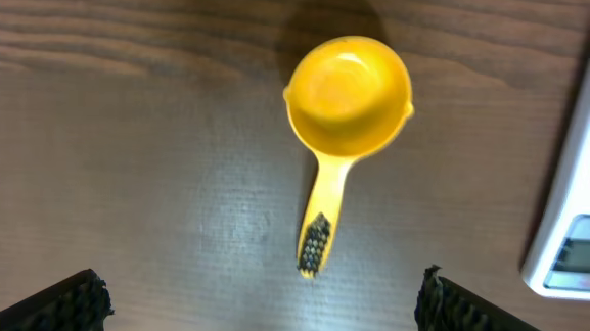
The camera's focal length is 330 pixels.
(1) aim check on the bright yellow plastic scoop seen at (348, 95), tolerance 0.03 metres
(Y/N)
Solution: N.
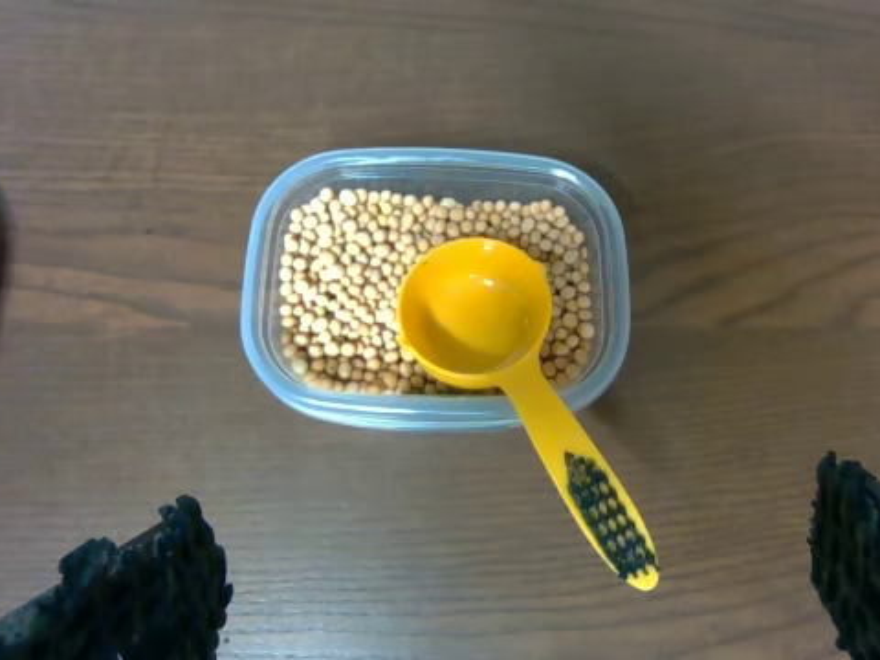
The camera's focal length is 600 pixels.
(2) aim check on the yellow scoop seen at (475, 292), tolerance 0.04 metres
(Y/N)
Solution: Y.
